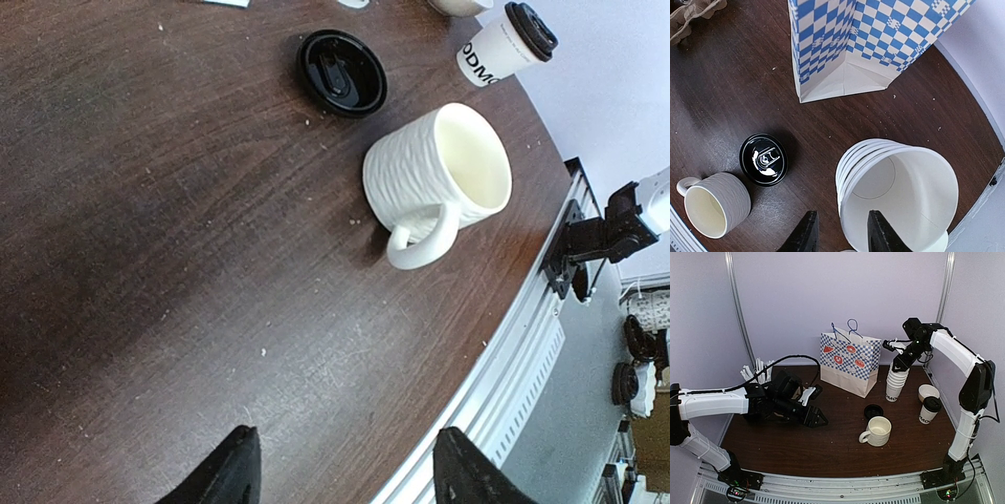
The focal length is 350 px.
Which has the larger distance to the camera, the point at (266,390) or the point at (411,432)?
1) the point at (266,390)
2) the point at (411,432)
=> 2) the point at (411,432)
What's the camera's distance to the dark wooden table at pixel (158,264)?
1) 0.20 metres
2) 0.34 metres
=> 1) 0.20 metres
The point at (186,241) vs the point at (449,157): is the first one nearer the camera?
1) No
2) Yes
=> 2) Yes
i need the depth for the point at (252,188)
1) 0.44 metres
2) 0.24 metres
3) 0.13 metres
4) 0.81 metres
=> 2) 0.24 metres
